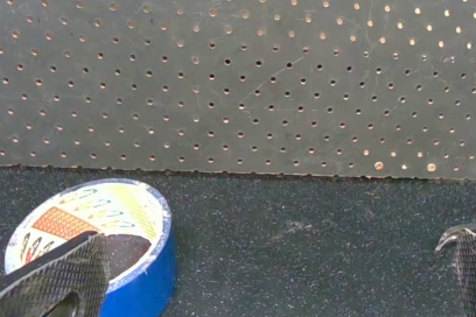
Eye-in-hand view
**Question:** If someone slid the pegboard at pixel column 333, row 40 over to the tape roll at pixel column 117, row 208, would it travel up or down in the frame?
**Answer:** Down

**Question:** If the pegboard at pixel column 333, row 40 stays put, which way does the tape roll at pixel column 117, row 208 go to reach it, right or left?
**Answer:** Right

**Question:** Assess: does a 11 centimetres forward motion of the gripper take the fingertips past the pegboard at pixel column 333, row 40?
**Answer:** No

